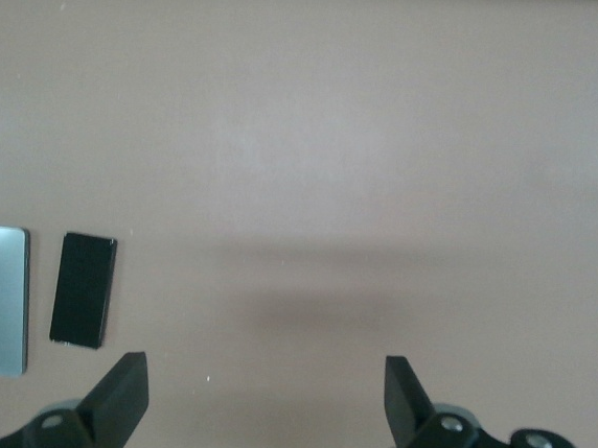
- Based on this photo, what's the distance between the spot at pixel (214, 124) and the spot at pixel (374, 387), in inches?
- They're about 16.9in apart.
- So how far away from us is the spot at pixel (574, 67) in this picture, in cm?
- Approximately 53.5cm.
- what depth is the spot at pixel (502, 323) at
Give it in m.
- Approximately 0.564m.
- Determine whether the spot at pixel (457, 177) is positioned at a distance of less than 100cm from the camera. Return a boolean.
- true
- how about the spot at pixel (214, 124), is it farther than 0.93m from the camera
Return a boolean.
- false
